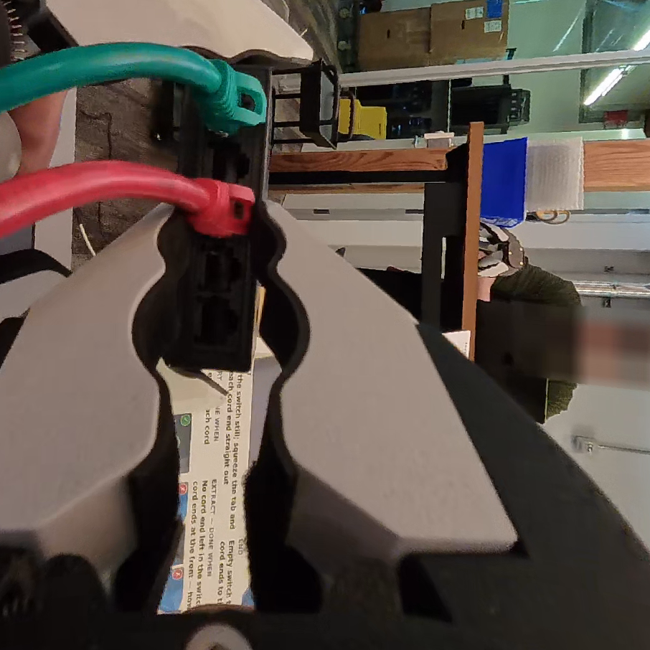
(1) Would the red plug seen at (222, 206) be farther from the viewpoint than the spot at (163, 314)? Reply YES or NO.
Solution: YES.
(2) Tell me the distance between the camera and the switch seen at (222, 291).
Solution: 15 cm.
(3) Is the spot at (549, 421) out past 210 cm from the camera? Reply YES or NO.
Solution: YES.
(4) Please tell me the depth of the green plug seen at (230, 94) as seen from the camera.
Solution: 13 cm.
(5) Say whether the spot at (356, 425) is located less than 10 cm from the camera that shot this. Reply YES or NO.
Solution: YES.
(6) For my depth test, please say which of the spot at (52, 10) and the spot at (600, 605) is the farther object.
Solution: The spot at (52, 10).
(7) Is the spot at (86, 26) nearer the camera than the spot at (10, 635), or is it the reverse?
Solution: The spot at (10, 635).
